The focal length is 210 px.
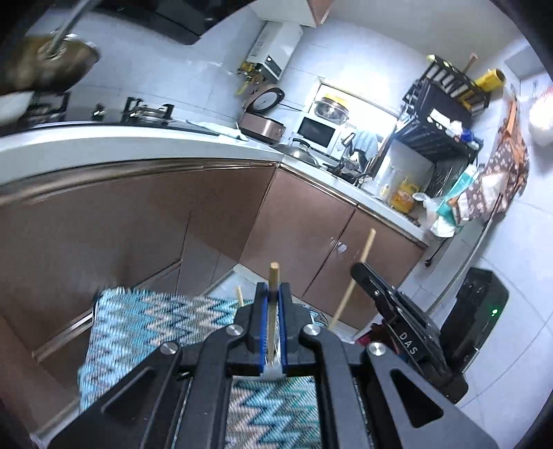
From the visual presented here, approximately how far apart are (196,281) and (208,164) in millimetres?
531

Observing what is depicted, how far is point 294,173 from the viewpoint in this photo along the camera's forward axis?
1034mm

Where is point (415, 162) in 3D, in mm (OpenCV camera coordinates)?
(1040, -514, 1236)

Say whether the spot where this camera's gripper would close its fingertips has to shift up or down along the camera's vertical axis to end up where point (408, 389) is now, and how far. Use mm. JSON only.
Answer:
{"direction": "down", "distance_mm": 19}

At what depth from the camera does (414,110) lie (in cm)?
76.8

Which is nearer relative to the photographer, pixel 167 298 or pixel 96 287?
pixel 96 287

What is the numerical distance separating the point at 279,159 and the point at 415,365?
997 millimetres

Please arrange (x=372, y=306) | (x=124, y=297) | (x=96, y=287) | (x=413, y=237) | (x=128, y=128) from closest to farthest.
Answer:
(x=128, y=128) < (x=96, y=287) < (x=124, y=297) < (x=413, y=237) < (x=372, y=306)

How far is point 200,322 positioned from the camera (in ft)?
1.38

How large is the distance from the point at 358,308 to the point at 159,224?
1130 mm

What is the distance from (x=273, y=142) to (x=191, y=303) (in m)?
1.18

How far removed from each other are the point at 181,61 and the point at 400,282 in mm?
1612

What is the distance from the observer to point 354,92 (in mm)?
1260

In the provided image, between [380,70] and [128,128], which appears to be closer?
[128,128]

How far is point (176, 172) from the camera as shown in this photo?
0.43m

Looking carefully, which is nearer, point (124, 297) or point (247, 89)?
point (124, 297)

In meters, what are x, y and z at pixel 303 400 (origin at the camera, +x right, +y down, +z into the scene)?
(0.063, 0.347, 0.336)

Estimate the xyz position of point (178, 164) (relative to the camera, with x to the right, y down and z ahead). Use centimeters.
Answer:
(-21.0, -15.0, 41.8)

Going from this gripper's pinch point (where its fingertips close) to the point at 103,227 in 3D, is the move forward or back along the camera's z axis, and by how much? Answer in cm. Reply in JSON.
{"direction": "forward", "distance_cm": 17.0}

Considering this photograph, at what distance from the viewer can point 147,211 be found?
0.40 metres

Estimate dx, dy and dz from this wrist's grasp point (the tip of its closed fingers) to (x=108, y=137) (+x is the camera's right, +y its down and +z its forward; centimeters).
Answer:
(-24.6, -17.7, 9.1)

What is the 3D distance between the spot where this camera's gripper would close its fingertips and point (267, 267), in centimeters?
113.3

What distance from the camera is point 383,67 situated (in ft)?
3.60

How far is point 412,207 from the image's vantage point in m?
1.24

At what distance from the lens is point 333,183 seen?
3.229ft

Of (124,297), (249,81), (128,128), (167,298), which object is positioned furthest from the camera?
(249,81)

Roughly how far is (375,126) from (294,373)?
1.73m
